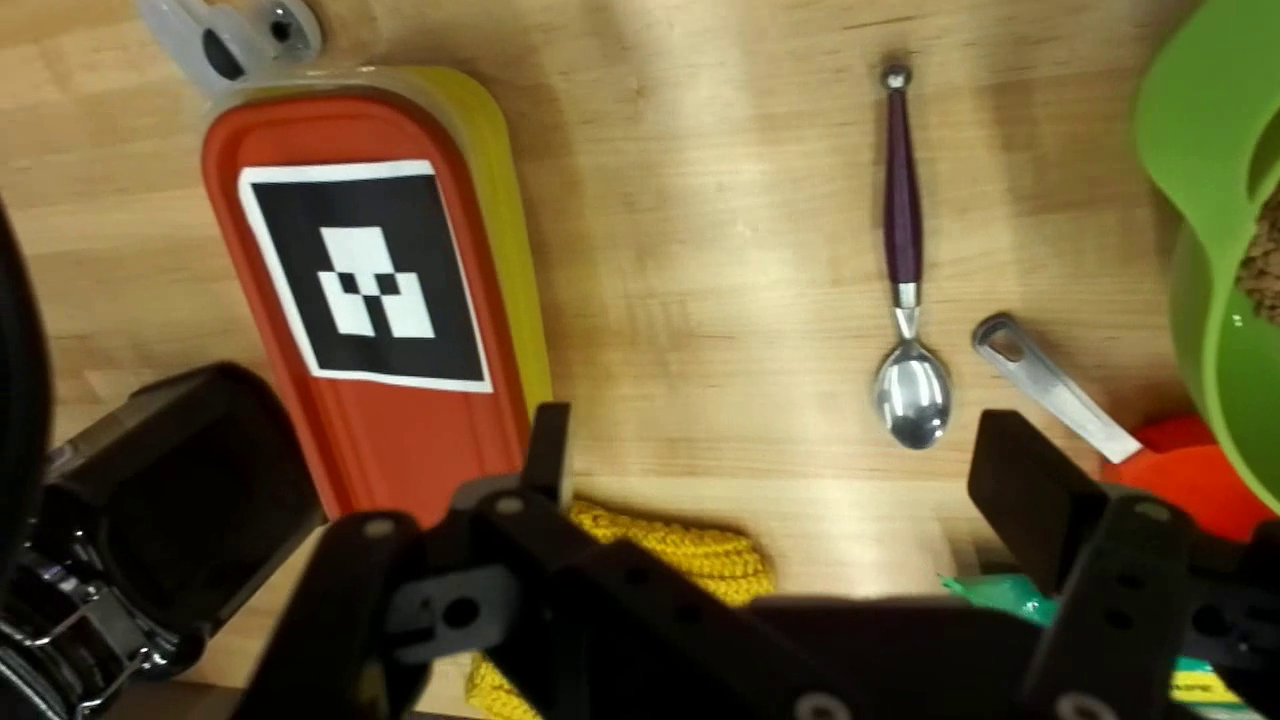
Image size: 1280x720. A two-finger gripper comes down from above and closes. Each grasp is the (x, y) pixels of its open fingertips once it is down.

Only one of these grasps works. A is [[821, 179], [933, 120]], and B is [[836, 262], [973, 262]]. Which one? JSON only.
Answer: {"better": "B", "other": "off_balance"}

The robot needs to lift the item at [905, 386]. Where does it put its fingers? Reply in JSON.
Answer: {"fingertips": [[858, 274], [949, 271]]}

